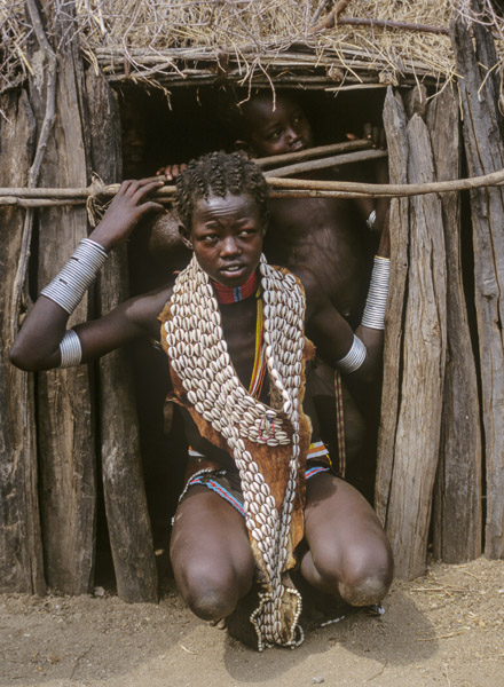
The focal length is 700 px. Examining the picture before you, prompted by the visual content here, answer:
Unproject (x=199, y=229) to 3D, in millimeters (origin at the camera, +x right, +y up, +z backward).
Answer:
(-182, 398, -2447)

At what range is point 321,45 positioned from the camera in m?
2.95

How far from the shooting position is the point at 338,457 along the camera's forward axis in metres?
3.36

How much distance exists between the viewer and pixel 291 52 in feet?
9.68

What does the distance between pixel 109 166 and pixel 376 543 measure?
6.02ft

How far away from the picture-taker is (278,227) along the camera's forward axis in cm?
324

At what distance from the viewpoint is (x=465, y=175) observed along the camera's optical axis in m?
3.09

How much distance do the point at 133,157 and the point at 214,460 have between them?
61.8 inches

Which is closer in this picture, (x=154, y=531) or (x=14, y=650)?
(x=14, y=650)

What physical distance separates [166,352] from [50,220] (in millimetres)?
759

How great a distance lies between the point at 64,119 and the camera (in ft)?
9.41

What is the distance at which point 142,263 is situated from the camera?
349 centimetres

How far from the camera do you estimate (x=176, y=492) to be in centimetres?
395

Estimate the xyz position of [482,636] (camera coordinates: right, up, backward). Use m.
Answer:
(0.85, -1.07, -2.57)

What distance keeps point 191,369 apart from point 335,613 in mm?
1097

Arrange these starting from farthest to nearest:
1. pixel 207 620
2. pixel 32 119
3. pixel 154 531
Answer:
pixel 154 531, pixel 32 119, pixel 207 620

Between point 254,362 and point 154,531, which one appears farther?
point 154,531

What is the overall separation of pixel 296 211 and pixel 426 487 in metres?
1.35

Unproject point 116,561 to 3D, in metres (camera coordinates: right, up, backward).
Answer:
(-0.57, -0.92, -2.95)

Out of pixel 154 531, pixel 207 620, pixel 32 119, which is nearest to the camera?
pixel 207 620

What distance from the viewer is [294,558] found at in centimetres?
265

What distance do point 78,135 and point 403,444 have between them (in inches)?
73.5

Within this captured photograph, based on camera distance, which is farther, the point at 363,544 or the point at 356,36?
the point at 356,36
